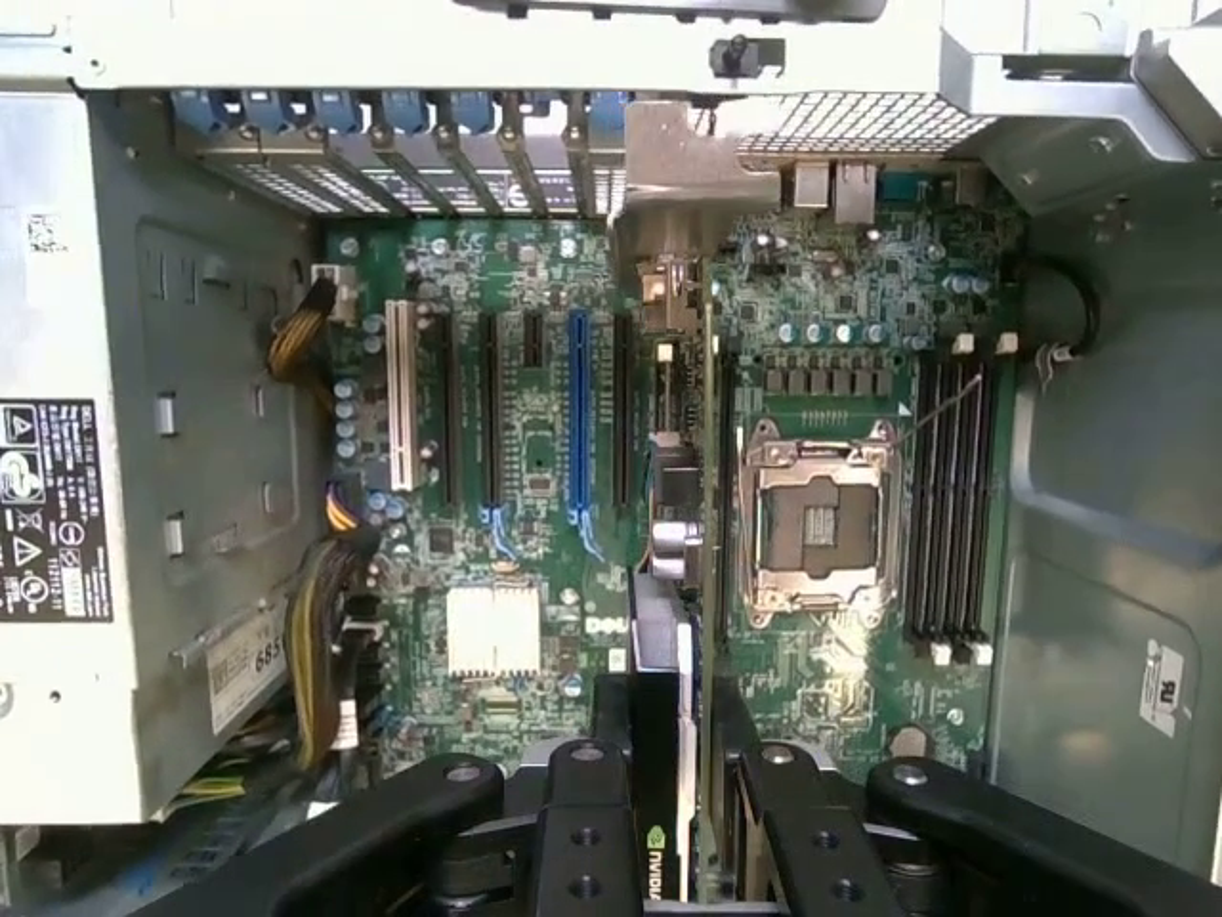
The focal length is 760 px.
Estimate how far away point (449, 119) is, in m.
0.23
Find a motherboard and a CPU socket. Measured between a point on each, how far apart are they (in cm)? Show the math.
Motherboard: pixel (524, 440), depth ≈ 35.5 cm
CPU socket: pixel (816, 501), depth ≈ 35.9 cm
Offset across the image ≈ 14.1 cm
Depth offset = 35.9 - 35.5 = 0.4 cm
Distance = √(offset across the image² + depth offset²) = √(14.1² + 0.4²) = 14.1 cm
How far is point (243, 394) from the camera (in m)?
0.28
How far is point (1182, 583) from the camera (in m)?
0.26
